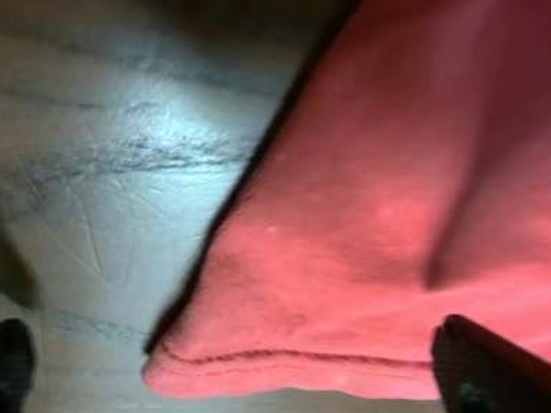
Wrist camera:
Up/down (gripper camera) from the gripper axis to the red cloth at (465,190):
up
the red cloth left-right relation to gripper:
right
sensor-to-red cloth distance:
9 centimeters
